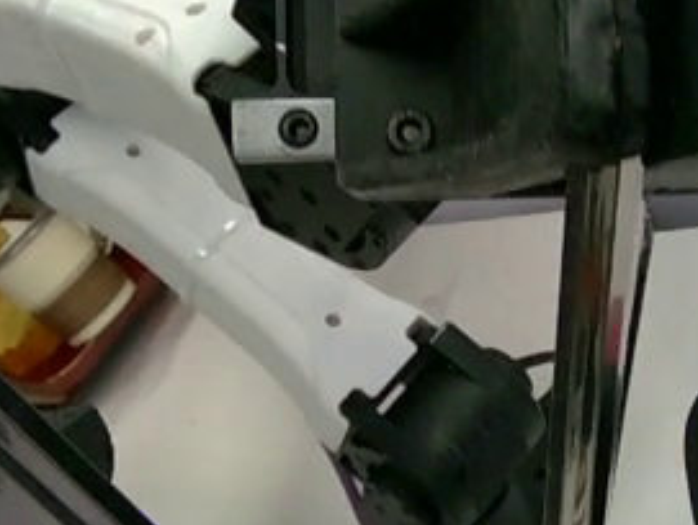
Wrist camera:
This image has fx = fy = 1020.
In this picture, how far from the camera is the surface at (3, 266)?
approx. 70.9 cm
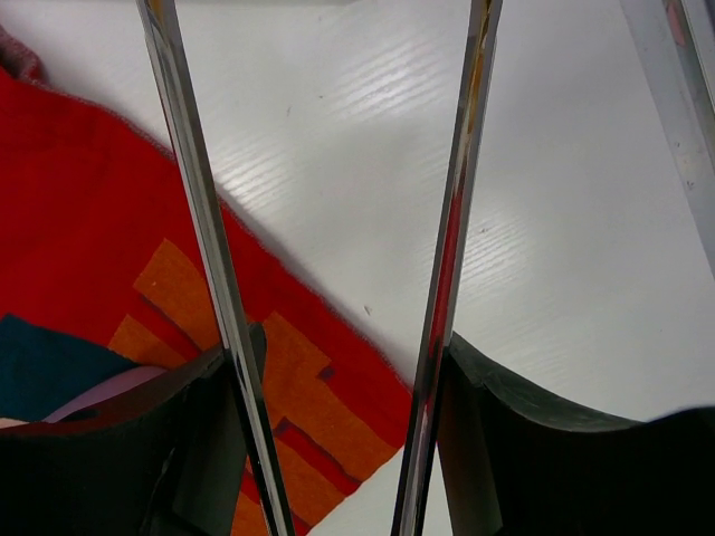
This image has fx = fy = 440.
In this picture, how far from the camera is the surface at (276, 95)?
approx. 24.1 cm
